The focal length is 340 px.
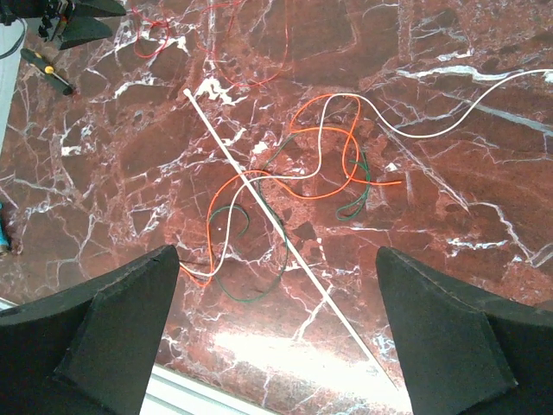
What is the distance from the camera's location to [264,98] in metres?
0.460

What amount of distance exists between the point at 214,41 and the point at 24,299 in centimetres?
55.5

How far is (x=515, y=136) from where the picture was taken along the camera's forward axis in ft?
1.130

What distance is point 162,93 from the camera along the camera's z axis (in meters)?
0.529

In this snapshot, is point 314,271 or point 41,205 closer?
point 314,271

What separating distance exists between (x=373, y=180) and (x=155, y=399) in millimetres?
421

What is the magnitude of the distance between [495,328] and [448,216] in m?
0.326

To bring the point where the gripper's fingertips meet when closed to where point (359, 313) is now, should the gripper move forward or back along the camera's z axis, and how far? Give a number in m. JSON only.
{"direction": "forward", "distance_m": 0.235}

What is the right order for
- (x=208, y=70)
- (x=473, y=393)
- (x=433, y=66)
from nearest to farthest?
(x=473, y=393) < (x=433, y=66) < (x=208, y=70)

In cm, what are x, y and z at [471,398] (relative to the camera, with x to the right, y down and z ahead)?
(4.4, 4.2, 7.6)

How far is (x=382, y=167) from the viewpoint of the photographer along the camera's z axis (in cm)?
39.2

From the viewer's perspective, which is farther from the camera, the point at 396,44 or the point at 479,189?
the point at 396,44

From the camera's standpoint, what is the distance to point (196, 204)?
19.01 inches

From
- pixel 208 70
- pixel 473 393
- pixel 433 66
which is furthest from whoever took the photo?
pixel 208 70

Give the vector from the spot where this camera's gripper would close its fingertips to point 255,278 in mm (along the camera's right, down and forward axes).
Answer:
(-24, 70, 288)

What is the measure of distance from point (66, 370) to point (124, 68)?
605 millimetres

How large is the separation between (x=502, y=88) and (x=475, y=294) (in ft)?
1.172

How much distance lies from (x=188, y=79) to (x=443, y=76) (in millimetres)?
352

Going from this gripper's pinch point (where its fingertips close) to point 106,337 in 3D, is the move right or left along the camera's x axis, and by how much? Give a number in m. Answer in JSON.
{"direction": "left", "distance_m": 0.039}

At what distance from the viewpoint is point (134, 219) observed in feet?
1.717

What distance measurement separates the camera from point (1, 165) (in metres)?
0.667

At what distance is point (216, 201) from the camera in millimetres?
471

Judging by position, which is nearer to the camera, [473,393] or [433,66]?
[473,393]

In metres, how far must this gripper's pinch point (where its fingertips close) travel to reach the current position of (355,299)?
0.270

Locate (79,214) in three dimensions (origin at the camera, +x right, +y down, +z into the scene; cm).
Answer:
(-33.9, 0.8, 57.1)

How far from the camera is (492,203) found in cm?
34.6

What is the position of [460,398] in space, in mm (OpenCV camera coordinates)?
(43, 45, 79)
